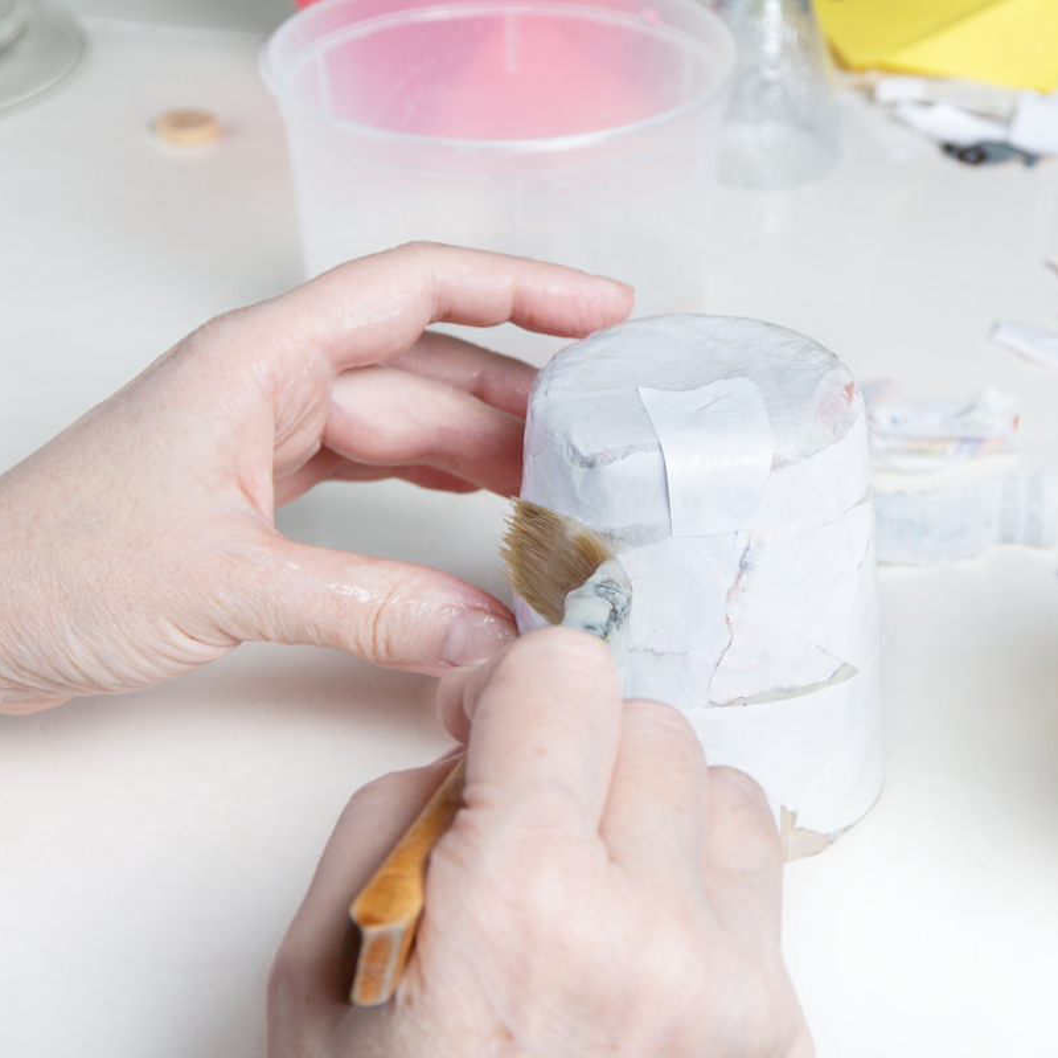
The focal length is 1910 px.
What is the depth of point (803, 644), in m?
0.428
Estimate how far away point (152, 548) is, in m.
0.433
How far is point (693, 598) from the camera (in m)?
0.416
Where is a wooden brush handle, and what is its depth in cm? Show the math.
Pixel: (398, 897)
Edges: (357, 1004), (462, 757)
Apparent span = sqrt((462 - 357)**2 + (1004 - 757)**2) = 268 px
Real span ~ 4.6 cm
Depth = focal length * real span / apparent span = 1910 * 4.6 / 268 = 32.8 cm
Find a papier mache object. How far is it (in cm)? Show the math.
Pixel: (730, 544)
Edges: (640, 320), (844, 829)
Apparent span = sqrt((844 - 640)**2 + (829 - 320)**2) = 548 px
Real span ~ 12.1 cm
Depth = focal length * real span / apparent span = 1910 * 12.1 / 548 = 42.2 cm
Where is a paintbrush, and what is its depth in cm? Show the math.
Pixel: (561, 599)
Edges: (351, 1000), (585, 529)
Apparent span = sqrt((585 - 351)**2 + (1000 - 529)**2) = 526 px
Real span ~ 10.9 cm
Depth = focal length * real span / apparent span = 1910 * 10.9 / 526 = 39.6 cm
